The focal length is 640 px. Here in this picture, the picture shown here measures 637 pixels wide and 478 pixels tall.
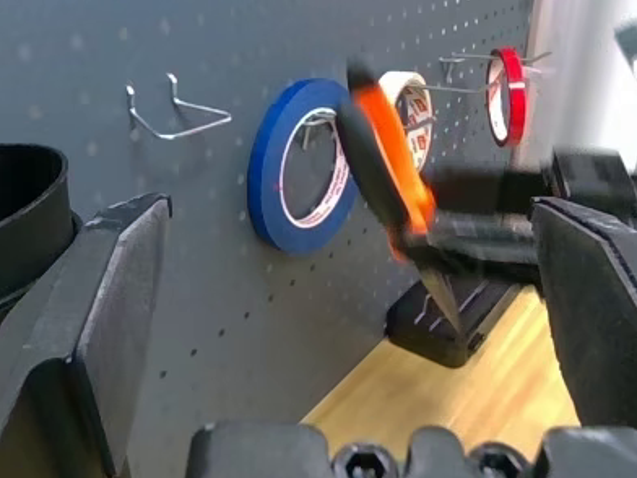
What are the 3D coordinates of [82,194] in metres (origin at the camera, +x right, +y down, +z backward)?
(-0.109, -0.021, -0.290)

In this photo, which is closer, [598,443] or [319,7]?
[598,443]

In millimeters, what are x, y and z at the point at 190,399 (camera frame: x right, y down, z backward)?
(-80, 99, -403)

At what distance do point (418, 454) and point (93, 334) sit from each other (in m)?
0.04

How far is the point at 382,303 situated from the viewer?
60.3 centimetres

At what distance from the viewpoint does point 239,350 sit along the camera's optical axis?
432mm

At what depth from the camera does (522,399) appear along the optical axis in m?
0.56

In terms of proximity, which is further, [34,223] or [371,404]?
[371,404]

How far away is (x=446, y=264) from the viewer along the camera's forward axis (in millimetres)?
289

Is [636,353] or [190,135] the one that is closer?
[636,353]

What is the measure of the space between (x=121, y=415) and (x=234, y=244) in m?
0.30

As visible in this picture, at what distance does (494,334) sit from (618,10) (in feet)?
1.57

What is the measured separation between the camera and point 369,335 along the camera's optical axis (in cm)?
59.8

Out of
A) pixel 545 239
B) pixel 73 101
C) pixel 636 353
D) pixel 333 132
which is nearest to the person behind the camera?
pixel 636 353

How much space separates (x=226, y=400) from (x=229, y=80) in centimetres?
21.5

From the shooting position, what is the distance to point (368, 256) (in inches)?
21.71

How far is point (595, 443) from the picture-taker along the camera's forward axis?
0.214 feet

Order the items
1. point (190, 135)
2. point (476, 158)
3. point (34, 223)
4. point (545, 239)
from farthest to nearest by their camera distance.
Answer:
point (476, 158) > point (190, 135) > point (34, 223) > point (545, 239)

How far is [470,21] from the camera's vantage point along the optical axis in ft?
1.96

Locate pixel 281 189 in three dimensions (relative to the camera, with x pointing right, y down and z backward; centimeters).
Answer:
(-2.4, -3.1, -39.6)

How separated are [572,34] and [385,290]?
1.664 feet

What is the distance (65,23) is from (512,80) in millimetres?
371

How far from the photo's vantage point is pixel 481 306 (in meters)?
0.62
